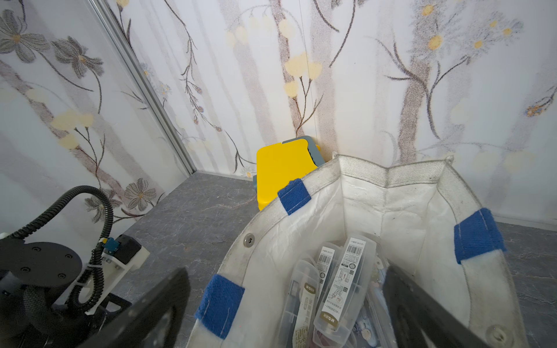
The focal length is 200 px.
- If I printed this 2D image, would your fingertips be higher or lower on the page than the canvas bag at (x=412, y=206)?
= Lower
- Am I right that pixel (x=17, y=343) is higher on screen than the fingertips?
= No
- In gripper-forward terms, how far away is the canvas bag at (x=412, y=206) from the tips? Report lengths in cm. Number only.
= 14.8
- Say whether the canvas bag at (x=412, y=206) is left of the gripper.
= No
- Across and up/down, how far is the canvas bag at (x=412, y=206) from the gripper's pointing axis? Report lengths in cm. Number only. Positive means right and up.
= 16.9, -6.7
